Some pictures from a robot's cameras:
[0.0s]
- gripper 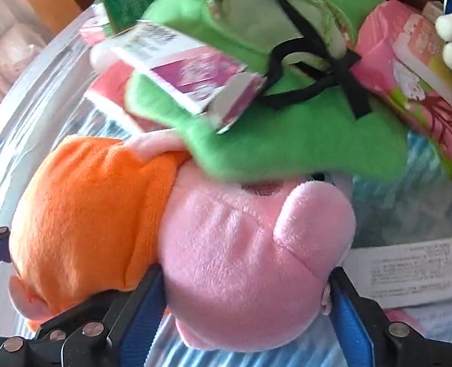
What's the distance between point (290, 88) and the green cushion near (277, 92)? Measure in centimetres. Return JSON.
{"estimate_cm": 0.8}
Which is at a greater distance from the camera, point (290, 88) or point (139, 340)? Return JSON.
{"estimate": "point (290, 88)"}
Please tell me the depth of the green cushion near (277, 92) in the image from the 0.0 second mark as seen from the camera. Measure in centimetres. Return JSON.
{"estimate_cm": 12.3}
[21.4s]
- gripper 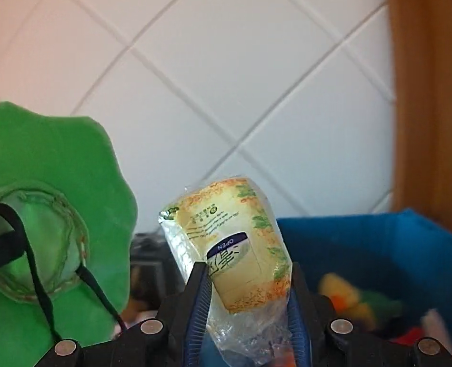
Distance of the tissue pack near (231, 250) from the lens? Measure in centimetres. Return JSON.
{"estimate_cm": 12.2}
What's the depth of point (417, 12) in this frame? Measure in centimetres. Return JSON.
{"estimate_cm": 57.7}
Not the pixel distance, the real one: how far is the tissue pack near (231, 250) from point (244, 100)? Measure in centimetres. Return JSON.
{"estimate_cm": 67.5}
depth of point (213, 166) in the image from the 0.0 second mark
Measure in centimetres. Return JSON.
{"estimate_cm": 11.9}
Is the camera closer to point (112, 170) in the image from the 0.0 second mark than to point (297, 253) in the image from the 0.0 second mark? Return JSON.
{"estimate": false}
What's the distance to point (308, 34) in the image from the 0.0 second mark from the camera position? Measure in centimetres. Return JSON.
{"estimate_cm": 14.2}
